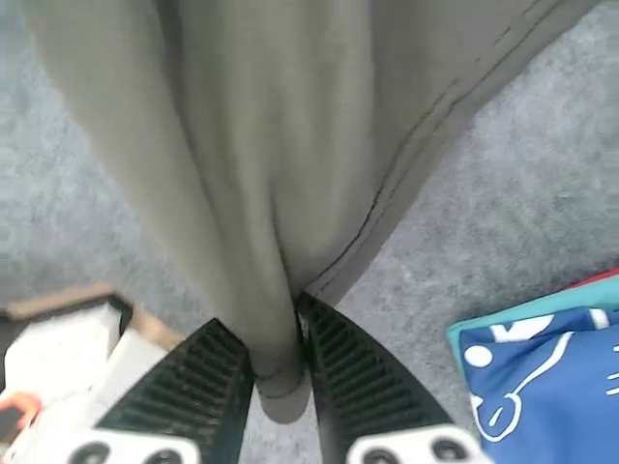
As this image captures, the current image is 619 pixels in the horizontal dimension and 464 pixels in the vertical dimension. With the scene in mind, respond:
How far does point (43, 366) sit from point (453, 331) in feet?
0.701

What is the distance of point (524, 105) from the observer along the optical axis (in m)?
0.203

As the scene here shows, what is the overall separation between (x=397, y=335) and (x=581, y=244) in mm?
110

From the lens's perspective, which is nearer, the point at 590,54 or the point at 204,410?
the point at 204,410

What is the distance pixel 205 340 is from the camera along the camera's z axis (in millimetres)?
108

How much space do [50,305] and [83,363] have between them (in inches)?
1.46

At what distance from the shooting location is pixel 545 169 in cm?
21.6

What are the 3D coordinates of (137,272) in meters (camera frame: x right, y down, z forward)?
(-0.088, 0.023, 0.230)

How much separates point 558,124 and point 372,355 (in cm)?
16.7

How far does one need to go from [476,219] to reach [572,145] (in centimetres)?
5.6

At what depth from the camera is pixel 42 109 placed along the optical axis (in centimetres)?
19.6

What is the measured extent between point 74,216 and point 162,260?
4.6 cm

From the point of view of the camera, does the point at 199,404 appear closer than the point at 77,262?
Yes

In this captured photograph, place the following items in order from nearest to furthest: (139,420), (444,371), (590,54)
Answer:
(139,420) < (590,54) < (444,371)

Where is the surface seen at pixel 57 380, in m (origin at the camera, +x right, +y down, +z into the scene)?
(-0.128, 0.078, 0.226)

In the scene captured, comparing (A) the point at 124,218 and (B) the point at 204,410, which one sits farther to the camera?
(A) the point at 124,218

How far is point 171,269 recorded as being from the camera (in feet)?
0.756

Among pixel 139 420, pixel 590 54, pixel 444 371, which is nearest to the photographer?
pixel 139 420

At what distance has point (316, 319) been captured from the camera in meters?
0.121

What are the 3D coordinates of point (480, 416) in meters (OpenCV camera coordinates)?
(0.089, 0.097, 0.227)

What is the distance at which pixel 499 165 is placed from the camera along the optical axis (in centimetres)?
21.5

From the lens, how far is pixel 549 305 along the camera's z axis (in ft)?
0.728

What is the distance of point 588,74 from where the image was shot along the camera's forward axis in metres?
0.199
